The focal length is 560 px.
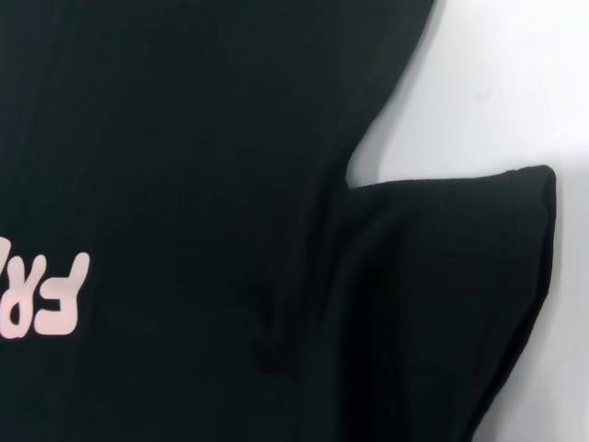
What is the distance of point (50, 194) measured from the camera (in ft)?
1.154

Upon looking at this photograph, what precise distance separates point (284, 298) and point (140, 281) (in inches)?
3.52

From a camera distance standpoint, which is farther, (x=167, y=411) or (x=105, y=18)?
(x=105, y=18)

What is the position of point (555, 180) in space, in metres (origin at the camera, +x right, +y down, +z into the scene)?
(0.095, -0.016, 0.209)

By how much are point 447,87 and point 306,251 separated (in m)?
0.095

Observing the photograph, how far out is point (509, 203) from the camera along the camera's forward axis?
213mm

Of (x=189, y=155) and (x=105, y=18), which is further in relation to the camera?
(x=105, y=18)

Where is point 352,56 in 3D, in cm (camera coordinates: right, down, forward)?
(2.6, -8.1, 27.4)

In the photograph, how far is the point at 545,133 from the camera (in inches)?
8.55

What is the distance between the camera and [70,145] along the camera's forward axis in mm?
359

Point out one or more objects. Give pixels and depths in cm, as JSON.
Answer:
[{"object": "sleeve", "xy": [442, 277], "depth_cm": 21.6}]

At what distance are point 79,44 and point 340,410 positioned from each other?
310 mm

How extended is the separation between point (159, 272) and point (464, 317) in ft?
0.509

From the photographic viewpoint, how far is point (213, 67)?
31.8cm

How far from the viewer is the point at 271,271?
0.254m

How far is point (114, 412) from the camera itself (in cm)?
27.1

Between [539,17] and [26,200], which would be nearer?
[539,17]

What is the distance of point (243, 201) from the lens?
10.88 inches
